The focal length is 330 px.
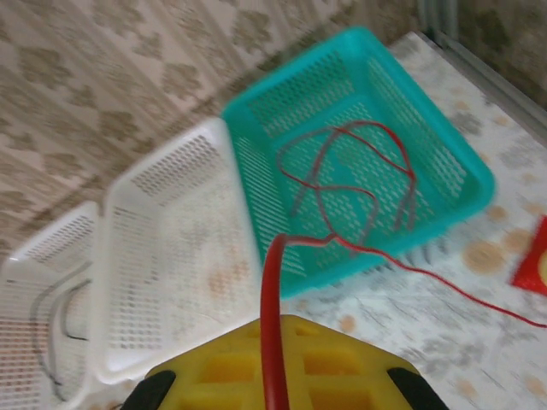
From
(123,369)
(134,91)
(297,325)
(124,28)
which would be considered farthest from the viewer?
(134,91)

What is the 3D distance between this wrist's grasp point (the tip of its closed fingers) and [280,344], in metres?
0.028

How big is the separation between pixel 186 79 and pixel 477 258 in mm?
500

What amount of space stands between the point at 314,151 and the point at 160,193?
30.0 cm

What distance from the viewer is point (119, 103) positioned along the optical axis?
0.556 meters

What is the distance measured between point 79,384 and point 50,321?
167 millimetres

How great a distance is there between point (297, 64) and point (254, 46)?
0.083 m

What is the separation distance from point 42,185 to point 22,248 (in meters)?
0.131

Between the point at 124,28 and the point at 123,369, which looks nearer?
the point at 123,369

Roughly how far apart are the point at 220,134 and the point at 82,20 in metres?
0.239

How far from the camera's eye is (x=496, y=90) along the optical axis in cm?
47.0

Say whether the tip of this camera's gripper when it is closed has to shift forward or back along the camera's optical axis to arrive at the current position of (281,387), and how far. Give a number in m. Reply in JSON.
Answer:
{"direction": "back", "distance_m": 0.036}

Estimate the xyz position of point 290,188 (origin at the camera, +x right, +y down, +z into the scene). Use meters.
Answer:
(0.023, -0.027, 0.544)

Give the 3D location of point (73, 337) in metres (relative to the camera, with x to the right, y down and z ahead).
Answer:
(-0.378, 0.248, 0.614)

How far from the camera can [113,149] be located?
2.039ft

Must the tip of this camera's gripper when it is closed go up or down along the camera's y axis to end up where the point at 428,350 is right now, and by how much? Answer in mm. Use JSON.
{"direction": "down", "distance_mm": 124}

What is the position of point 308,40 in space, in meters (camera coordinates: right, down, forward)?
(0.054, -0.278, 0.561)

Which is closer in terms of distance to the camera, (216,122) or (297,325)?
(297,325)

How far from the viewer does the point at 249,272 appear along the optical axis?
0.501 meters

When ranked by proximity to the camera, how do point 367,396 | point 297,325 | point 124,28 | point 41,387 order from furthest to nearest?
point 41,387, point 124,28, point 297,325, point 367,396

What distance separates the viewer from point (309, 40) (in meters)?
0.562

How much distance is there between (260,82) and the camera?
0.538 meters

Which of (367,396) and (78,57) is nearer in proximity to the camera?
(367,396)

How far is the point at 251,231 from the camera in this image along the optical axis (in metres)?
0.406

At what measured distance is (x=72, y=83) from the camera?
510 millimetres

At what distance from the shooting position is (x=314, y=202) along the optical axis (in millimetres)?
512

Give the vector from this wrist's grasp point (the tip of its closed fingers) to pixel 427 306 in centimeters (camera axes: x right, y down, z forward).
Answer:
(17.3, 8.1, 28.8)
